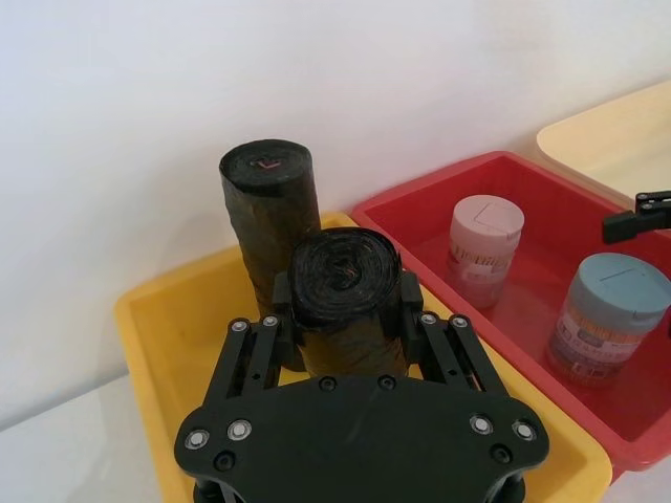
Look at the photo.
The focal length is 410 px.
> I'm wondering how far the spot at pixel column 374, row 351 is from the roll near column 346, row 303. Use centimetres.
2.3 centimetres
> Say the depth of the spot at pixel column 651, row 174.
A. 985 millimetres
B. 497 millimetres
B.
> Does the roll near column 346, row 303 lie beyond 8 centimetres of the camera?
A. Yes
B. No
A.
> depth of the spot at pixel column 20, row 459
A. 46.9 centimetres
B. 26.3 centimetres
B.
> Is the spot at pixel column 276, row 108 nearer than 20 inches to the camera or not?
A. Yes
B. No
A.
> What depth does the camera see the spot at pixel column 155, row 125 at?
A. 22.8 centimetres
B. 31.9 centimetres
A.
